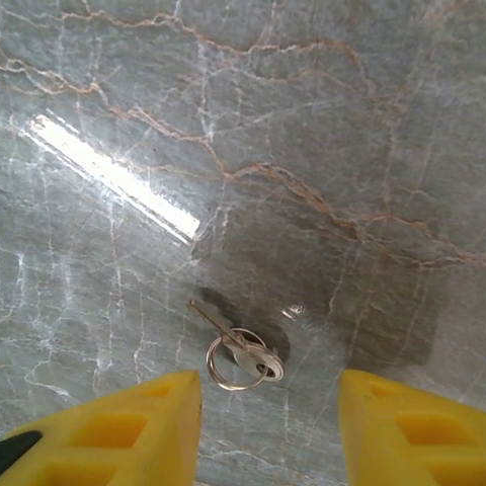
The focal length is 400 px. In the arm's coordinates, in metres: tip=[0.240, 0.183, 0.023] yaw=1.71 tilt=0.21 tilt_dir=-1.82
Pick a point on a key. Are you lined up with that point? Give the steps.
Key: pixel (236, 352)
Where the gripper would land: (276, 366)
Gap right in the image ~ -0.010 m
Gap up in the image ~ 0.001 m
Image right, in the arm's axes = (cos(yaw), sin(yaw)) = (cos(1.71), sin(1.71)) = (-0.139, 0.990)
Image up, in the arm's axes = (-sin(yaw), cos(yaw)) = (-0.990, -0.139)
Move = gap right * image right + gap up * image up = -0.010 * (-0.139, 0.990) + 0.001 * (-0.990, -0.139) = (0.000, -0.010) m
Goal = tip + move = (0.240, 0.183) + (0.000, -0.010) = (0.240, 0.173) m
Length of the move = sqrt(0.000**2 + (-0.010)**2) = 0.010 m
Lined up (within 0.02 m)? 0.010 < 0.02, so yes
